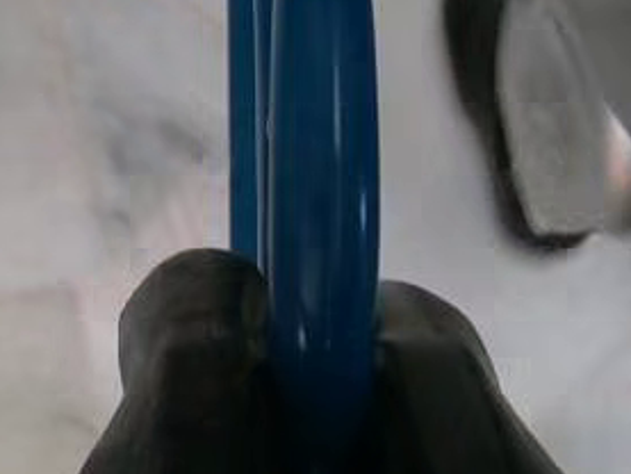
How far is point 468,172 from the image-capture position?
62.7 centimetres

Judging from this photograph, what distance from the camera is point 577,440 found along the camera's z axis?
664mm

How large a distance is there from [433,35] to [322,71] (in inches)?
21.98

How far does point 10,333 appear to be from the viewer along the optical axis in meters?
0.68

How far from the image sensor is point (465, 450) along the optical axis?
0.07 m

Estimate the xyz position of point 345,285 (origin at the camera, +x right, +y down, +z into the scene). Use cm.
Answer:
(0.2, 0.4, 7.1)

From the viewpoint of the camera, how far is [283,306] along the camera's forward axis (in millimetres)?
72

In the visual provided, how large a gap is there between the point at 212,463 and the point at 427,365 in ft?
0.06

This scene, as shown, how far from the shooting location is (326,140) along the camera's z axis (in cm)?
7.0

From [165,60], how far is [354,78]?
1.902ft

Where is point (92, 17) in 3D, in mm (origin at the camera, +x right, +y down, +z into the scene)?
(-157, -154, 628)

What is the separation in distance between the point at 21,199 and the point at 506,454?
2.093ft

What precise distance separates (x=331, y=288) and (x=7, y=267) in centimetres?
64.5

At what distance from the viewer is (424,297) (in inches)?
3.23

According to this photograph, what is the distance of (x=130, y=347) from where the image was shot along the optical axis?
3.19 inches

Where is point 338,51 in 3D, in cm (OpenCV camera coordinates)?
(0.2, -1.4, 7.0)

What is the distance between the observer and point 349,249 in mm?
71
